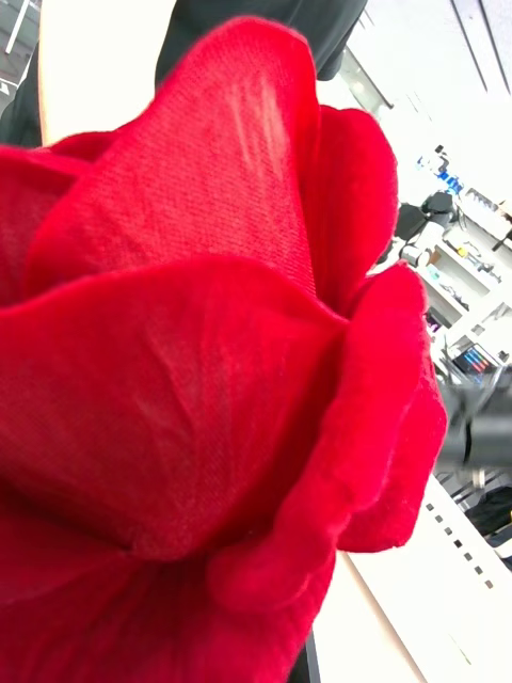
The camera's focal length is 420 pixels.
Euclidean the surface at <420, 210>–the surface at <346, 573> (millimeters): 1904
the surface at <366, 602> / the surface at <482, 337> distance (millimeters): 4968
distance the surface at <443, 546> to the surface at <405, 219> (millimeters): 1757
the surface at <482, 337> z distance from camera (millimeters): 4866
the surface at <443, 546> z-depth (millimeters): 773
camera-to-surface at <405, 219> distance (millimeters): 2143
